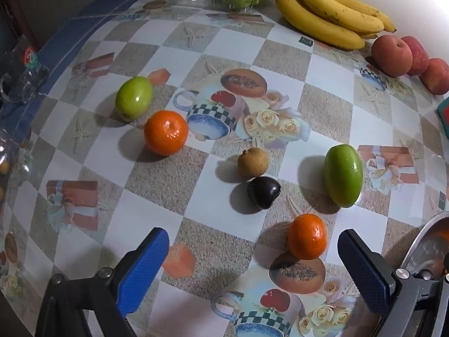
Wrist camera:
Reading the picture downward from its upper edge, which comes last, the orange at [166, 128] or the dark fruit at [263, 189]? the dark fruit
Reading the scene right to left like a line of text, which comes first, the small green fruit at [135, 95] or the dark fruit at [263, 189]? the dark fruit
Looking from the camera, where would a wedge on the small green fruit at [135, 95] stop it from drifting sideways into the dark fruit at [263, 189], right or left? right
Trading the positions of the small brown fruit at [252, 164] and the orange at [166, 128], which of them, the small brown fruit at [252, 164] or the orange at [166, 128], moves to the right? the orange
